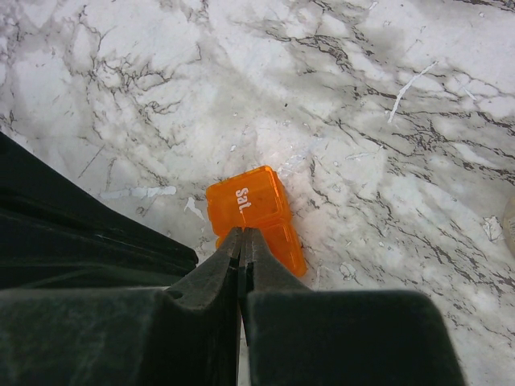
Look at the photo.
Operator: How far does the translucent bright orange plastic box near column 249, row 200 lie from the point of view of this shot?
[a] 7.4 cm
[b] 5.1 cm
[c] 15.8 cm
[d] 10.9 cm
Robot: [c]
